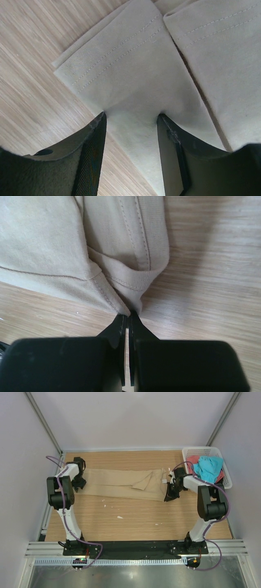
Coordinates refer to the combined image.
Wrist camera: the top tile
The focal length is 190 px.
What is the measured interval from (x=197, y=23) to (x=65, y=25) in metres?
0.090

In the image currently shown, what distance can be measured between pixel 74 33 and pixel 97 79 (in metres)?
0.037

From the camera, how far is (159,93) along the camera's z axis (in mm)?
143

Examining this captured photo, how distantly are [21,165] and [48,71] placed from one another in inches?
4.95

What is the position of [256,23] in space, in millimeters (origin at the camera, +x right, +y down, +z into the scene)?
(77, -45, 110)

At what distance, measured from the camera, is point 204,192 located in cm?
6.0

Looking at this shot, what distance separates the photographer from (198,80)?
0.133 meters

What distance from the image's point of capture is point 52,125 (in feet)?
0.606

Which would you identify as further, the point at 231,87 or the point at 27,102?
the point at 27,102

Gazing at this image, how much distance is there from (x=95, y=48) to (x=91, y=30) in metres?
0.013

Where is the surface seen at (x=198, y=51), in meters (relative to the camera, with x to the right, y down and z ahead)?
(0.045, -0.031, 0.124)

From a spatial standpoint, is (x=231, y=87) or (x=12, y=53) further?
(x=12, y=53)

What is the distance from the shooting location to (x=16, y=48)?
0.501 ft

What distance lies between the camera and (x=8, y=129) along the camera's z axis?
20.2cm

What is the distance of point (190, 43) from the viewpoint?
0.122m

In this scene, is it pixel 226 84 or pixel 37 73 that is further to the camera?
pixel 37 73

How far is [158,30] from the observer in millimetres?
121
